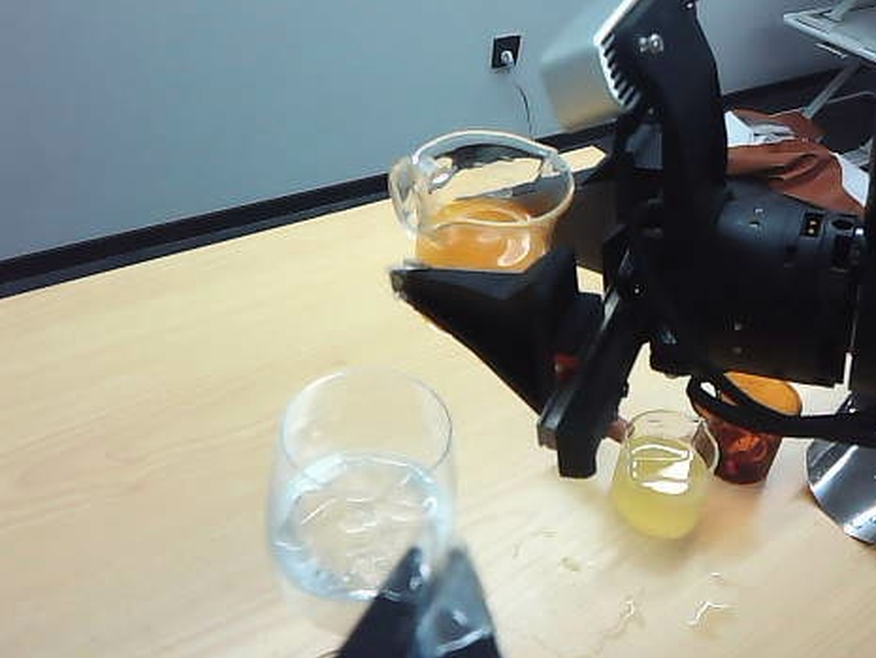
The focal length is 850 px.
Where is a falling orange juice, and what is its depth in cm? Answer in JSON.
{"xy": [486, 234], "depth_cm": 30.8}
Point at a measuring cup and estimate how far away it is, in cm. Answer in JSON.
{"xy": [479, 197], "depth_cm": 31.6}
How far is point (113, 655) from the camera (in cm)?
44.2
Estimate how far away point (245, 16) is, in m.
1.903
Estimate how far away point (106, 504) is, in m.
0.519
